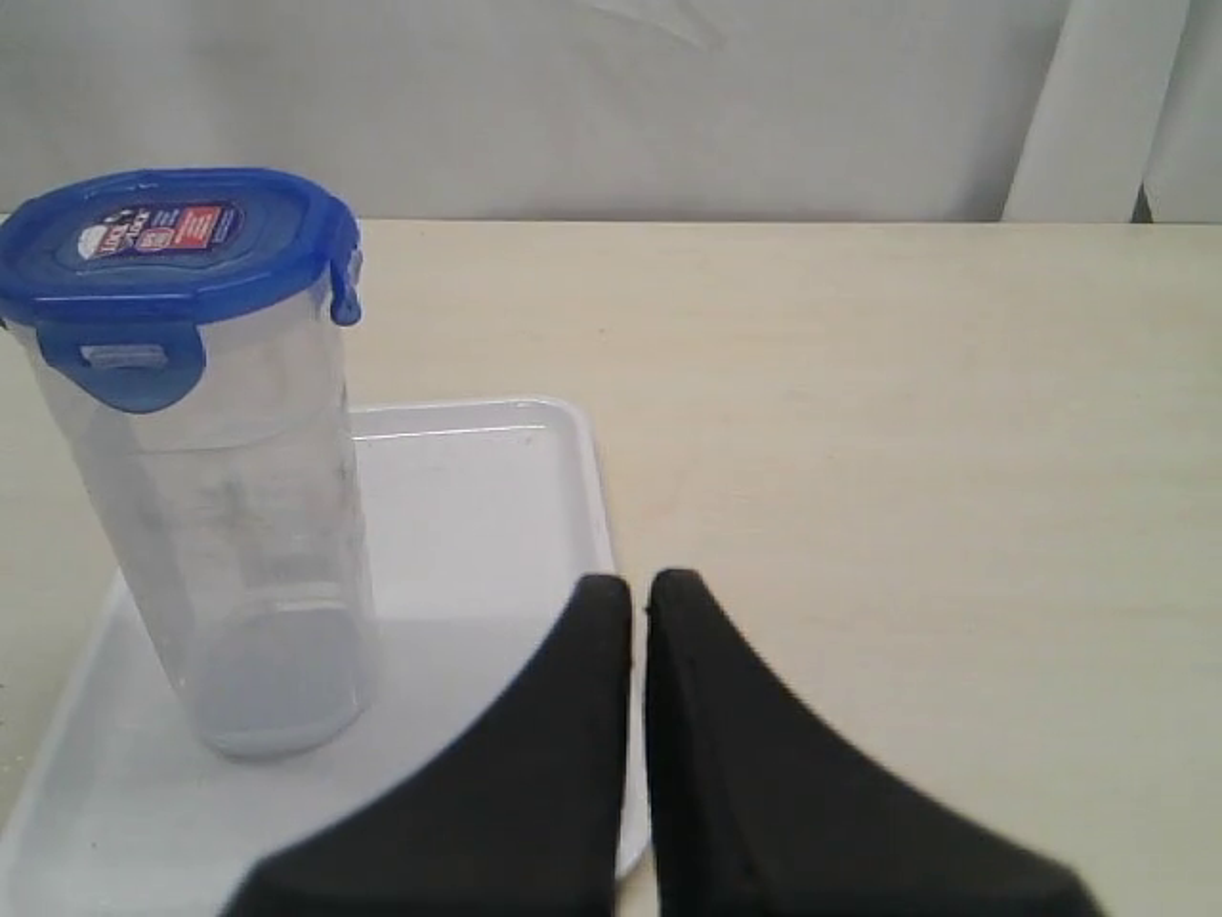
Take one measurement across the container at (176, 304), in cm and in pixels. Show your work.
True size ≈ 18.1 cm
Opposite edges: (176, 170), (197, 735)
Size in the image = √((197 - 176)² + (735 - 170)²) = 565 px
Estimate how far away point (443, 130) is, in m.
0.687
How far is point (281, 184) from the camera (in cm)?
28.0
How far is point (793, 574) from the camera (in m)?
0.381
